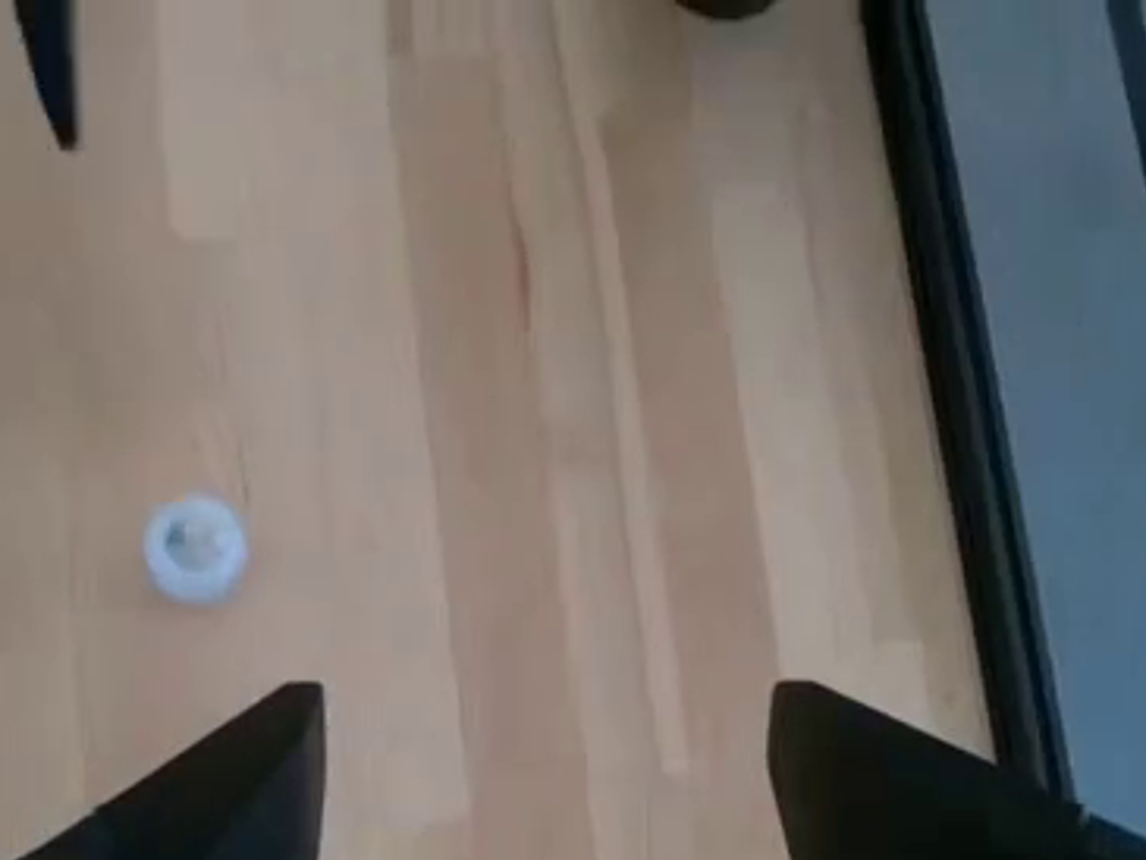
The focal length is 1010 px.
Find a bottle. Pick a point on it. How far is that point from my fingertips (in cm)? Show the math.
Where the fingertips would meet: pixel (540, 731), depth ≈ 10.9 cm
Bottle: pixel (193, 550), depth ≈ 37.9 cm
Forward = object depth − fingertip depth = 37.9 − 10.9 = 27.0 cm
Right of the fingertips ≈ -10.5 cm
Down from the fingertips ≈ -2.2 cm
Straight-line distance = √(forward² + right² + down²) = √(27.0² + (-10.5)² + (-2.2)²) = 29.1 cm
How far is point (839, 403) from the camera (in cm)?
45.8
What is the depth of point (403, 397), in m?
0.409
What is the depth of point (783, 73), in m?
0.480
